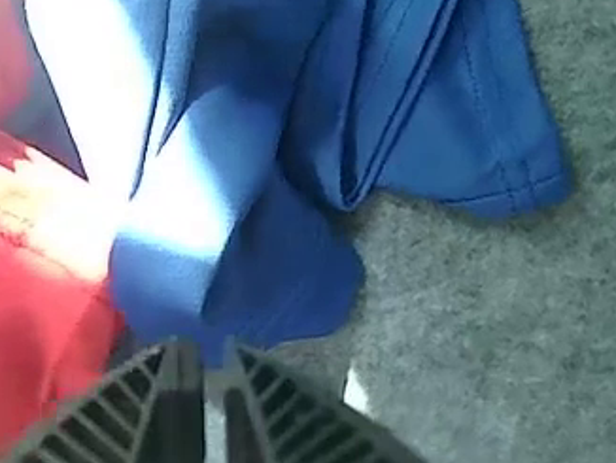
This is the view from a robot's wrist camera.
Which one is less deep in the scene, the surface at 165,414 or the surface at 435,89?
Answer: The surface at 165,414.
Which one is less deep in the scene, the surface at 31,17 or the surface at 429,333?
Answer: The surface at 31,17.
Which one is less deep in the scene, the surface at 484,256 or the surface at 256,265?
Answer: The surface at 256,265.
